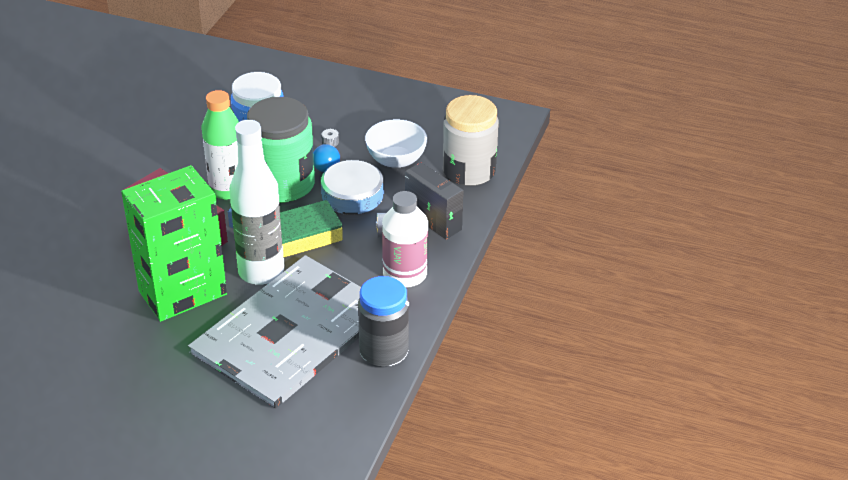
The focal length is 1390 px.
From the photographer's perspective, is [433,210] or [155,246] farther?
[433,210]

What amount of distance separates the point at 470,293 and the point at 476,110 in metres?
0.834

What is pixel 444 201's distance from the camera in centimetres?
183.0

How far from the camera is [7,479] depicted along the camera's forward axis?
5.123 ft

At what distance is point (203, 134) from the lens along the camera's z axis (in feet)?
6.141

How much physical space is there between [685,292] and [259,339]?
121.5 cm

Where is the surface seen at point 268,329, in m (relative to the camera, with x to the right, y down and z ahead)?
(-0.192, 0.111, 1.725)

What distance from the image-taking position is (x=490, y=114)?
1900mm

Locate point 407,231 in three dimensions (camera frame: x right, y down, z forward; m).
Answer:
(-0.021, -0.011, 1.743)

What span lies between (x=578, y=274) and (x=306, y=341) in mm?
1119

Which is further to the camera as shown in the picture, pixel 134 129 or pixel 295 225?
pixel 134 129

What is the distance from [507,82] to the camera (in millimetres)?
3220

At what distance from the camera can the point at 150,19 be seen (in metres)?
3.362

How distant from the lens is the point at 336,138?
6.615 ft

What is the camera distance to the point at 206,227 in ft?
5.580

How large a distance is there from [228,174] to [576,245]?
106.8 cm

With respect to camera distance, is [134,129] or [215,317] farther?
[134,129]
